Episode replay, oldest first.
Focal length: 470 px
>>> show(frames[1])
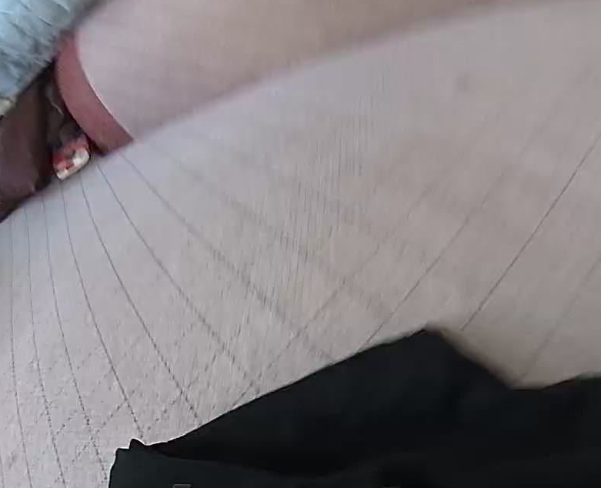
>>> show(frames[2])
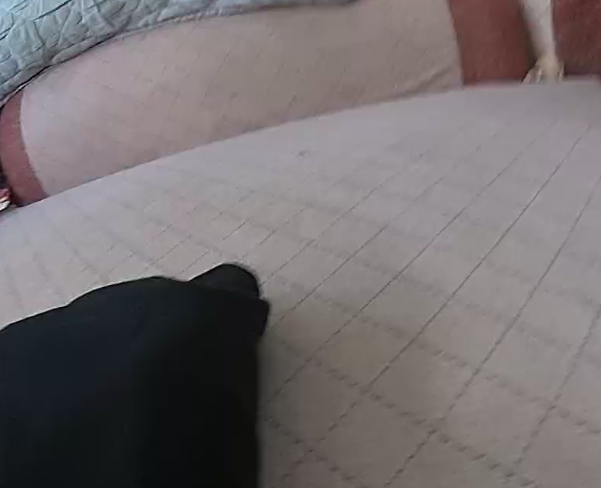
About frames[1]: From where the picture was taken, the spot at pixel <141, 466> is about 175 mm away.
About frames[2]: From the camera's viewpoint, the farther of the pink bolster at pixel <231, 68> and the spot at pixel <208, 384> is the pink bolster at pixel <231, 68>.
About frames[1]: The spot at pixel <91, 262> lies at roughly 381 mm from the camera.
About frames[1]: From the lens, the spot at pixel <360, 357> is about 177 mm away.
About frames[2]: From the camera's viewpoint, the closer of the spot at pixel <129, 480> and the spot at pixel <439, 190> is the spot at pixel <129, 480>.
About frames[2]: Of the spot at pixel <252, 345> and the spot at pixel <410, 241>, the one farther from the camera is the spot at pixel <410, 241>.
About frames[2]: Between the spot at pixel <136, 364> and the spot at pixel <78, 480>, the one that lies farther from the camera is the spot at pixel <136, 364>.
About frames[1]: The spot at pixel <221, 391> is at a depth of 213 mm.
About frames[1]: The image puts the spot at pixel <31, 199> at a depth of 636 mm.
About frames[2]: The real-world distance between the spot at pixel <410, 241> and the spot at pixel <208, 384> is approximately 166 mm.
